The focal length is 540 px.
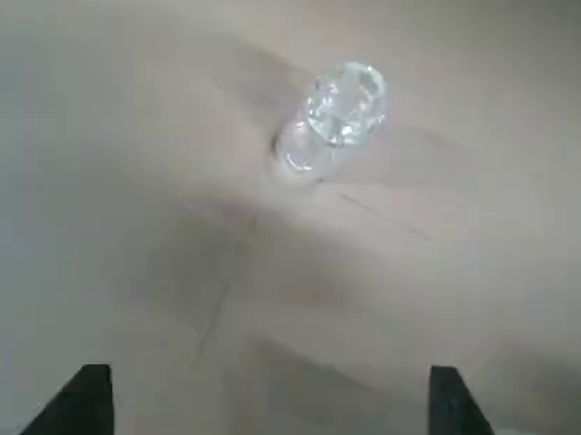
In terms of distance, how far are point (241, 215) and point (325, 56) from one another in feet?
0.274

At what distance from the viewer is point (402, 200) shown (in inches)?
9.69

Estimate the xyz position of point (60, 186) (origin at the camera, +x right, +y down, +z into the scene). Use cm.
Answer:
(-9.4, -1.3, 22.2)

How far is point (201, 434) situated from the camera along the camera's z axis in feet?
0.729

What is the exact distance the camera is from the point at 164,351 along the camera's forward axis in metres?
0.223

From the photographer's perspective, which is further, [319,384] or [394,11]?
[394,11]

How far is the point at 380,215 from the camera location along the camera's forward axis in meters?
0.244

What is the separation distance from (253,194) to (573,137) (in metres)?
0.164

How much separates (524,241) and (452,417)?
164mm

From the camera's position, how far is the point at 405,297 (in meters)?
0.242

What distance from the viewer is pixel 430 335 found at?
24.2 cm

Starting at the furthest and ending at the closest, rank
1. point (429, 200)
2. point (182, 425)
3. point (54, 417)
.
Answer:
point (429, 200)
point (182, 425)
point (54, 417)

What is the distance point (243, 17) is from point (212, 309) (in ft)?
0.429

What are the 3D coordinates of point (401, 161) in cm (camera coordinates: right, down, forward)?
(5.2, -2.6, 24.8)

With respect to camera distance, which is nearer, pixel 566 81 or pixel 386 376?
pixel 386 376

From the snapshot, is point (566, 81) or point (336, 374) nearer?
point (336, 374)

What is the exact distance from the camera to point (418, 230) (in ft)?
0.808

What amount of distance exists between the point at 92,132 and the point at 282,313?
111 millimetres

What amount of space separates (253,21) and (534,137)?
147 millimetres

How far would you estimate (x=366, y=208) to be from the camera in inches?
9.56

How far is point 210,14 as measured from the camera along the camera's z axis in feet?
0.784

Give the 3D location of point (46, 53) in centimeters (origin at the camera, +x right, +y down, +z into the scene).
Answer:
(-10.3, -6.9, 22.6)

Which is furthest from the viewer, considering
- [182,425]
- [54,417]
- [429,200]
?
[429,200]
